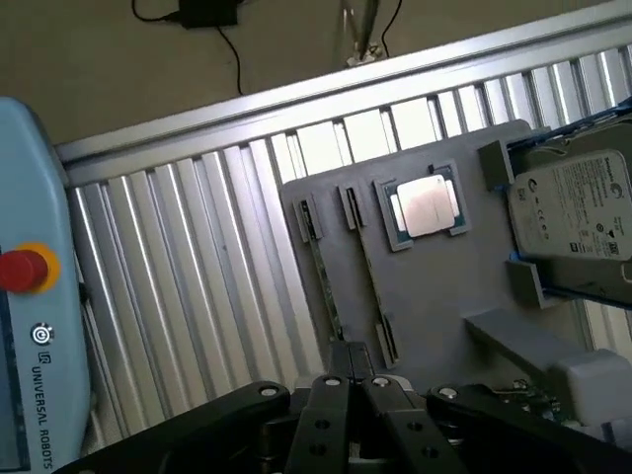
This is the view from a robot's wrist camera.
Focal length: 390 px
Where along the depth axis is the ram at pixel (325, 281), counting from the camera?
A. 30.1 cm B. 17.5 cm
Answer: A.
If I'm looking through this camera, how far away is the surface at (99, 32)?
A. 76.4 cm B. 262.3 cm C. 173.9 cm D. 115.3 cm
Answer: D.
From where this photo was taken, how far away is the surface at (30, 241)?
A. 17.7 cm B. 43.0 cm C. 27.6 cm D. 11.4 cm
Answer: C.
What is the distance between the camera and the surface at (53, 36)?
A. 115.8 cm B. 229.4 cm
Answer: A.
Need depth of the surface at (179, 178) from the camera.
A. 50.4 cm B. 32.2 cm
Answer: B.
